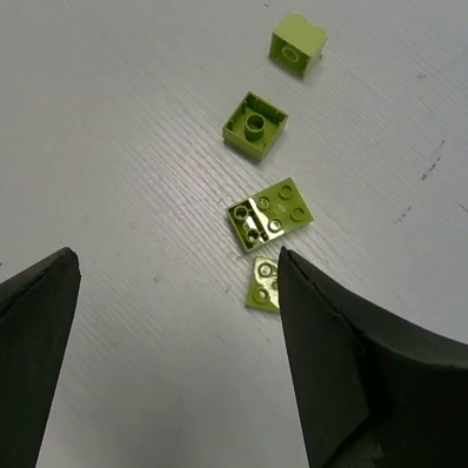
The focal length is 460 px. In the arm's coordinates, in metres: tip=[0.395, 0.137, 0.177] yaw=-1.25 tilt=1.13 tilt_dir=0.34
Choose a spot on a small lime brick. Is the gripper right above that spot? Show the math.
Small lime brick: pixel (296, 44)
Spot straight below the gripper: (197, 291)
Gap right in the picture ≈ 0.066 m
Gap up in the picture ≈ 0.159 m
Picture right, in the arm's axes = (cos(yaw), sin(yaw)) = (cos(-1.25), sin(-1.25)) = (0.315, -0.949)
Picture up, in the arm's axes = (-sin(yaw), cos(yaw)) = (0.949, 0.315)
Move = gap right * picture right + gap up * picture up = 0.066 * (0.315, -0.949) + 0.159 * (0.949, 0.315) = (0.172, -0.013) m
Target = tip + move = (0.395, 0.137) + (0.172, -0.013) = (0.567, 0.124) m
Distance to move = sqrt(0.172^2 + (-0.013)^2) = 0.172 m
Lined up (within 0.02 m)? 0.172 >= 0.02, so no
